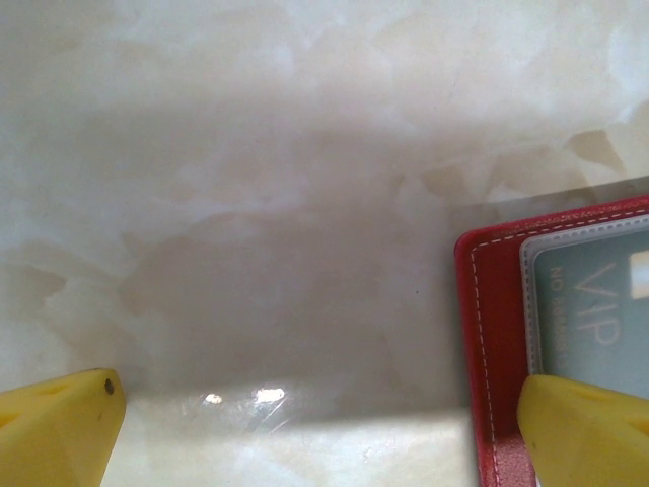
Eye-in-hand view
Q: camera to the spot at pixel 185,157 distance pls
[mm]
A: approx. 88 mm
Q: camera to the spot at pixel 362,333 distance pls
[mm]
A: approx. 98 mm
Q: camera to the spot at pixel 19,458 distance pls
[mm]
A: approx. 64 mm
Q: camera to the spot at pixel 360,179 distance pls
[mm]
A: approx. 91 mm
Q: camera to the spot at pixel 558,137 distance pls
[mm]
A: approx. 93 mm
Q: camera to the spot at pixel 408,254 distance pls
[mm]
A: approx. 95 mm
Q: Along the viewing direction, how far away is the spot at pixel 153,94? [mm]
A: approx. 85 mm
